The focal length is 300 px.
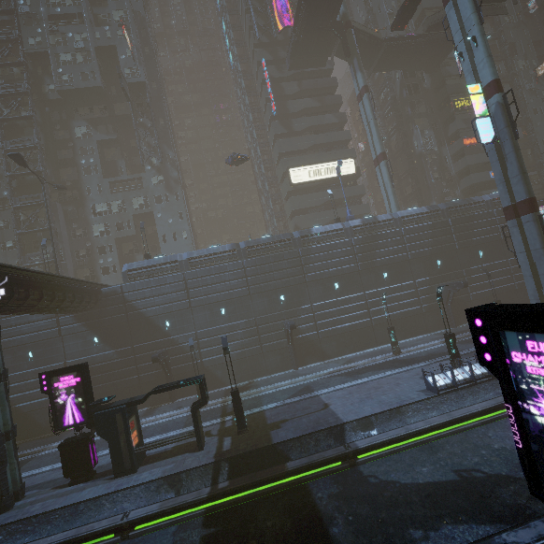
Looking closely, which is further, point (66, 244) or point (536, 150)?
point (536, 150)

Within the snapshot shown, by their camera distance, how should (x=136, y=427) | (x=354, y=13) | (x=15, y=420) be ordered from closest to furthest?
1. (x=136, y=427)
2. (x=15, y=420)
3. (x=354, y=13)

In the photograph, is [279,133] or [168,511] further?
[279,133]

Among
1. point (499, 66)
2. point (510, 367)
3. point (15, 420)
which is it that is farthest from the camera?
point (499, 66)

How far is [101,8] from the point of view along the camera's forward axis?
47750mm

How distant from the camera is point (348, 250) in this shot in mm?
32263

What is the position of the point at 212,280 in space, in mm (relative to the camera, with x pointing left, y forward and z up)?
(5936, 30197, -922)

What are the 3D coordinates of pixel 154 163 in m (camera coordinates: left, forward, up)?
(17.56, 45.57, 16.31)

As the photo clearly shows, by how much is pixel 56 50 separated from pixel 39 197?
20.6 m

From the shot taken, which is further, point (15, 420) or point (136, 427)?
point (15, 420)

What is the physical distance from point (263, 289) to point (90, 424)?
1830 cm

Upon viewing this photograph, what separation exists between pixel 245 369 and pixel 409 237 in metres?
22.9

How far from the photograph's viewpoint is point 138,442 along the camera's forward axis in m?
16.7

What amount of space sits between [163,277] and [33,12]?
147ft

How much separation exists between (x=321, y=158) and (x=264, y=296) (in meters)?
26.3

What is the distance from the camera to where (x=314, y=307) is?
1223 inches

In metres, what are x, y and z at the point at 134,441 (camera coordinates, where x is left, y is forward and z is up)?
(7.47, 16.15, -9.23)

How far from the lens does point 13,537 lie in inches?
514

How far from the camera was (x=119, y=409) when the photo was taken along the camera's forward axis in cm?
1565

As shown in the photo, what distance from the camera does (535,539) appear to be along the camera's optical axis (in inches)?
291

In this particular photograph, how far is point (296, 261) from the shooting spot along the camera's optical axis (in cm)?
3147

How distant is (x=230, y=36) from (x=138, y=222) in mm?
36013

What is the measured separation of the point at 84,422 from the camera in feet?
52.7
